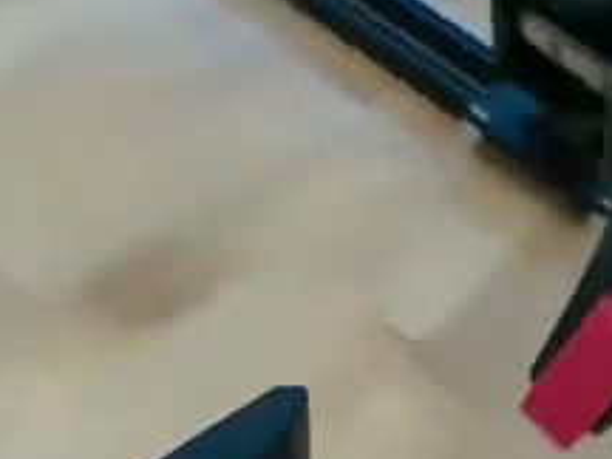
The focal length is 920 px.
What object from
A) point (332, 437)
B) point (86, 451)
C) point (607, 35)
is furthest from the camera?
point (332, 437)

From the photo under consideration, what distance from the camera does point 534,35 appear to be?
0.880 ft

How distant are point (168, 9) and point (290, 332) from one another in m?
0.28

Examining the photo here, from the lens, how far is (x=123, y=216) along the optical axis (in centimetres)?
49.4

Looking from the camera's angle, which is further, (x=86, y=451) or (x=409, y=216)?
(x=409, y=216)

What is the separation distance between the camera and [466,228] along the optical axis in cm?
55.7

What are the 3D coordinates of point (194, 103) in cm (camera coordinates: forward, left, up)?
(57.4, 6.6, 7.6)

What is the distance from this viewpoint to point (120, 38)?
602 millimetres

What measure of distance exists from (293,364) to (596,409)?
254 millimetres

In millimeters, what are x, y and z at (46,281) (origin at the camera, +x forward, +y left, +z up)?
(450, 121, -25)

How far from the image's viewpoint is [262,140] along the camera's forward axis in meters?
0.57

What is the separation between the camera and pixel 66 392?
0.41 meters

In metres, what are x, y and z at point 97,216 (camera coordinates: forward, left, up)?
(0.489, 0.106, 0.006)

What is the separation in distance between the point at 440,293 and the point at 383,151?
0.392 feet

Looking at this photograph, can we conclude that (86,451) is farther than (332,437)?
No

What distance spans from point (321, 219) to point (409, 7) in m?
0.23

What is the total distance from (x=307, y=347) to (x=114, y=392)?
0.320ft

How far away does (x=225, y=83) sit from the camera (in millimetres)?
597

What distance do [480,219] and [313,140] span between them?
116 mm

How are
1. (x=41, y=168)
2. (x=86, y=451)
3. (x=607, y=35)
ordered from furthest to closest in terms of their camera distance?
(x=41, y=168) → (x=86, y=451) → (x=607, y=35)

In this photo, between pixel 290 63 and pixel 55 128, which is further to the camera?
pixel 290 63

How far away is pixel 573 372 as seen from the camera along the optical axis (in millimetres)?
209

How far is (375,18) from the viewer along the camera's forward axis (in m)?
0.68
